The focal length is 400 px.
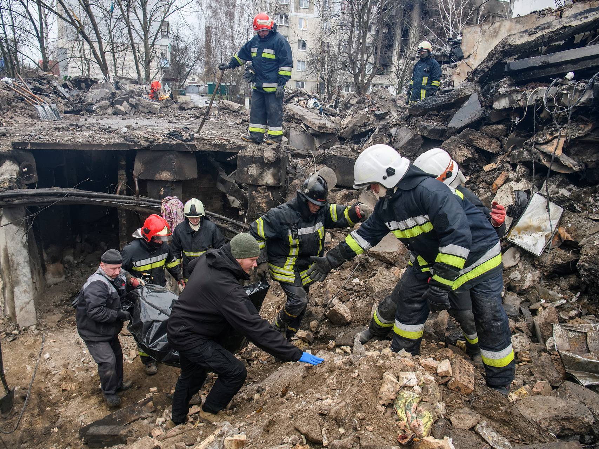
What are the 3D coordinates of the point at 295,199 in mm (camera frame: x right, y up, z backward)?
(-45, 269, -4250)

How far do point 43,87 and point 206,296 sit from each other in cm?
1201

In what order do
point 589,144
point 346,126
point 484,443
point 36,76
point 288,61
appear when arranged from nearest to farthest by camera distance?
point 484,443, point 589,144, point 288,61, point 346,126, point 36,76

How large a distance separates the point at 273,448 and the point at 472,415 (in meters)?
1.28

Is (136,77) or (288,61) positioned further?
(136,77)

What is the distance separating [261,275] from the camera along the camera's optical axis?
5.70 m

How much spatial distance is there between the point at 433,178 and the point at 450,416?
1.67 meters

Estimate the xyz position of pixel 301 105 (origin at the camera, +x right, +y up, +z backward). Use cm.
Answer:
(5, 364, -1214)

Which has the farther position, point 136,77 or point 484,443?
point 136,77

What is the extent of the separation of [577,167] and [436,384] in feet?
11.5

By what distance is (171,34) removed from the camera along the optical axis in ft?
84.0

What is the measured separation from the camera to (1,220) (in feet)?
20.9

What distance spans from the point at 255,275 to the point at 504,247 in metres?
3.31

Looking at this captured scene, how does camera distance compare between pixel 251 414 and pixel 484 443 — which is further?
pixel 251 414

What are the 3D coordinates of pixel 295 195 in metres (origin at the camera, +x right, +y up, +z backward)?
(-0.07, 0.48, -6.55)

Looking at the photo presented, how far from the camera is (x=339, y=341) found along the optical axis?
3.89 meters

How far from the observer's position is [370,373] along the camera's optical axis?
2.71m

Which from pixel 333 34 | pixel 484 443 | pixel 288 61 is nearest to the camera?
pixel 484 443

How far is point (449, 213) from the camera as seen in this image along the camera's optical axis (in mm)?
2806

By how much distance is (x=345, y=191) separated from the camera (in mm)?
6367

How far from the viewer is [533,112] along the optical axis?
16.9 feet

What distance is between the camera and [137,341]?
394cm

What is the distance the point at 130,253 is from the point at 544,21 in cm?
881
